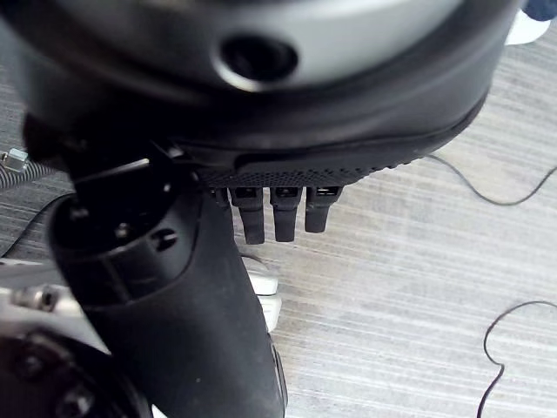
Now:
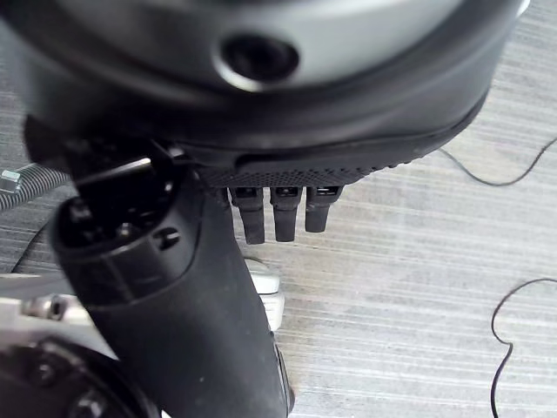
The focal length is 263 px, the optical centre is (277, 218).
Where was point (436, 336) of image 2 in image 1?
[428, 349]
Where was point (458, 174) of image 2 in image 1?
[463, 190]
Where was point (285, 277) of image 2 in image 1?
[282, 278]
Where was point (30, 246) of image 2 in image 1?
[30, 226]
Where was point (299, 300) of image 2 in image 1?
[295, 302]
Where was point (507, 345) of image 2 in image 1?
[499, 365]
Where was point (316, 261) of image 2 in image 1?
[315, 265]
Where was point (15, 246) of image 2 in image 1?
[14, 224]
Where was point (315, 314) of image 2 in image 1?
[309, 317]
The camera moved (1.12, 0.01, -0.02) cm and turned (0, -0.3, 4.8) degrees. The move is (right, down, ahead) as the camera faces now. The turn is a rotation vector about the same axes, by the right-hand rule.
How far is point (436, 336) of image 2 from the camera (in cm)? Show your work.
Match in image 1: (428, 349)
Lens distortion: small
Corrected for the turn = (428, 349) rotated by (0, 0.3, -4.8) degrees = (440, 336)
Shift in x = 440 - 436 = 4 px, too small to triangulate
Depth ≈ 70.1 cm
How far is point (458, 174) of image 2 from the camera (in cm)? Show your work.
Match in image 1: (463, 190)
Lens distortion: small
Corrected for the turn = (463, 190) rotated by (0, 0.3, -4.8) degrees = (462, 174)
Shift in x = 462 - 458 = 4 px, too small to triangulate
Depth ≈ 71.4 cm
